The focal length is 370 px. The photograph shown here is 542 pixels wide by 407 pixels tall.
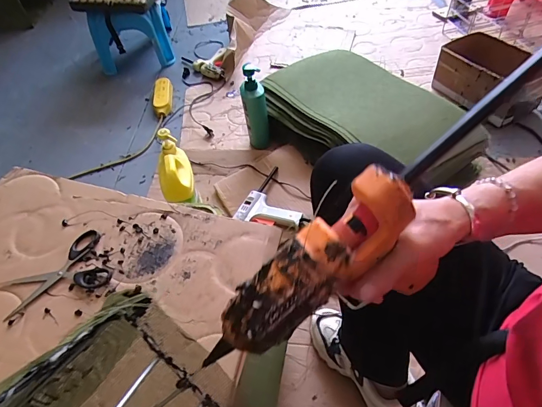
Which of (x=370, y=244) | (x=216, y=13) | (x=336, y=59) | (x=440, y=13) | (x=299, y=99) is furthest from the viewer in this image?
(x=216, y=13)

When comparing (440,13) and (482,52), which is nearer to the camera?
(482,52)

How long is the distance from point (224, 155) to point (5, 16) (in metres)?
1.385

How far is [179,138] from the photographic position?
1.202 m

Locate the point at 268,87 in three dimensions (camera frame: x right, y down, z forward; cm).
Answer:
(-0.6, -34.3, 110.5)

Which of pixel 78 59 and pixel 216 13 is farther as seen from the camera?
pixel 216 13

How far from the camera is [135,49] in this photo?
57.48 inches

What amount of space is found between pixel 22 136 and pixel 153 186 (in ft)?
1.953

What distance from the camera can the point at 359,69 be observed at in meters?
1.130

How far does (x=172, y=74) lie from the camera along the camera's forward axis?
1.437m

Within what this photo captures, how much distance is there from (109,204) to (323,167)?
1.117 ft

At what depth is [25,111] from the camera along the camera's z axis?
1.350 meters

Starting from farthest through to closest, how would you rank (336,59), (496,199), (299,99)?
(336,59)
(299,99)
(496,199)

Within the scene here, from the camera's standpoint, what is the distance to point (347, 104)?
984mm

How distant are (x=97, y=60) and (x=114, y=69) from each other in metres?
0.101

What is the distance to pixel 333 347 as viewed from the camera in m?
0.698

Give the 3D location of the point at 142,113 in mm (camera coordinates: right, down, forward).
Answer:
(-438, -307, 1272)

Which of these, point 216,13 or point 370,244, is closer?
point 370,244

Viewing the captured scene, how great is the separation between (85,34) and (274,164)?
1.220 m

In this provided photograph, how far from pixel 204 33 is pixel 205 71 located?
31.7 cm

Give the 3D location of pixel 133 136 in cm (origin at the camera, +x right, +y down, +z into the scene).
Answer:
(-44.8, -21.8, 120.8)

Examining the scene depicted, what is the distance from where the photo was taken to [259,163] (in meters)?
1.060

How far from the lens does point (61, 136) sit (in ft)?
4.139
